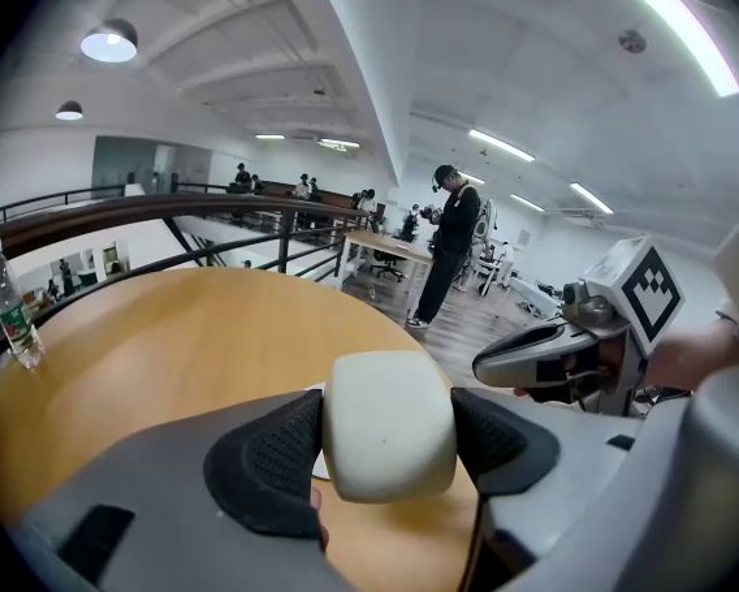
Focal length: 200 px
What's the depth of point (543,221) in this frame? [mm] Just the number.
5107

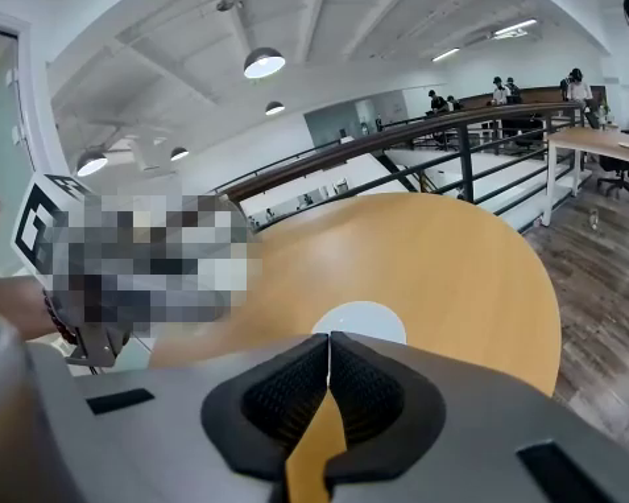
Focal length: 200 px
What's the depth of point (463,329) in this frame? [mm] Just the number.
246

